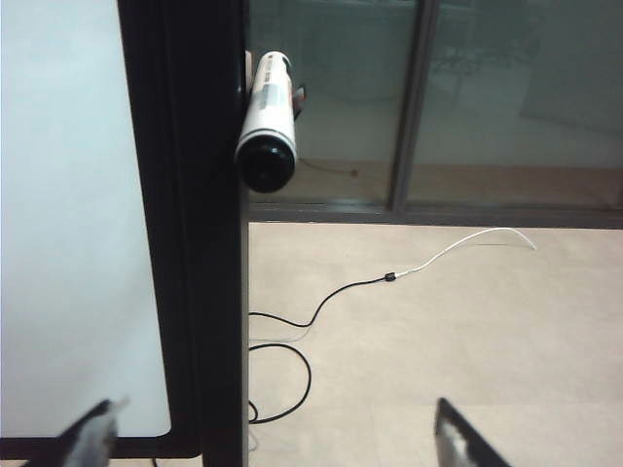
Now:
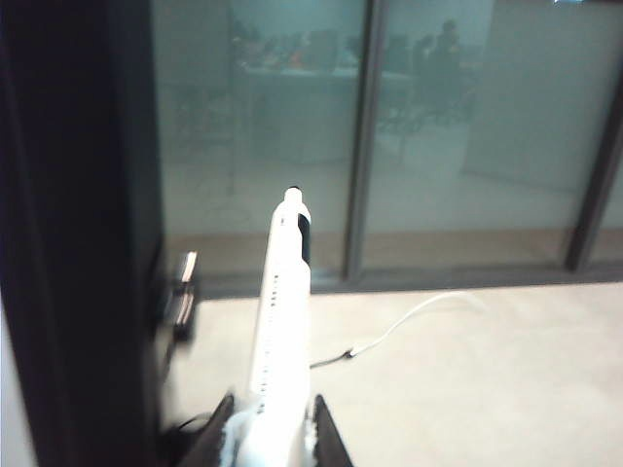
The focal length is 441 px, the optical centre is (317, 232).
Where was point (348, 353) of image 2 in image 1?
[388, 276]
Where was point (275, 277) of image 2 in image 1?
moved
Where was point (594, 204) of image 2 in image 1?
out of view
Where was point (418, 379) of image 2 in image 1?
[458, 305]
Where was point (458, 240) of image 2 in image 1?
[511, 174]
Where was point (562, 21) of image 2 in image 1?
out of view
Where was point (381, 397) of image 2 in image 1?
[419, 318]
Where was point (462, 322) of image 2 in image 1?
[508, 257]
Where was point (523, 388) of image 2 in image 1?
[566, 321]
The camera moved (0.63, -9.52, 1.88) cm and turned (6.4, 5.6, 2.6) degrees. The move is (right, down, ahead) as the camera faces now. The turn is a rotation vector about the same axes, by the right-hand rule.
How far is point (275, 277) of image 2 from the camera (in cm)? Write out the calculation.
Same point in image 1: it moved, so can't triangulate
Estimated depth ~ 13.3 cm
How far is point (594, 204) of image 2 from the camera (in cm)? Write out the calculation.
Same point in image 1: out of view, so can't triangulate
Estimated depth ~ 186.0 cm
